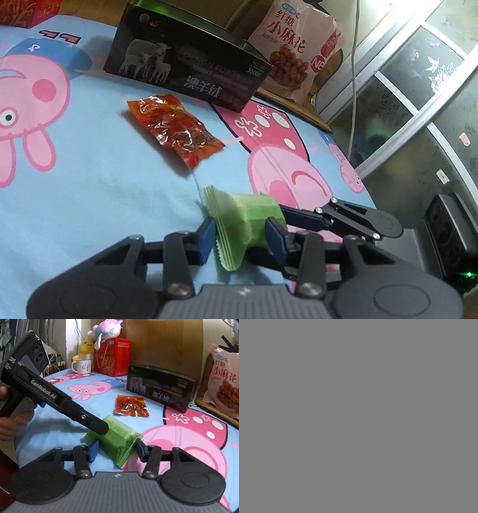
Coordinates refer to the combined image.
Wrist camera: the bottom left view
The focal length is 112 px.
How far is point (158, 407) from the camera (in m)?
0.263
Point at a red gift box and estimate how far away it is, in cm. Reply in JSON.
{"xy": [113, 356], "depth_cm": 47.2}
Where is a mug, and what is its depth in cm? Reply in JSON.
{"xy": [83, 366], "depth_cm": 54.9}
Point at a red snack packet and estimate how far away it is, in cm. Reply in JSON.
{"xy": [131, 407], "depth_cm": 24.5}
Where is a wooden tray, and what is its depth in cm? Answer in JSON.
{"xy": [209, 407], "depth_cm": 26.4}
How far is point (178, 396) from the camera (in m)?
0.239
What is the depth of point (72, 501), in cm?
3.6
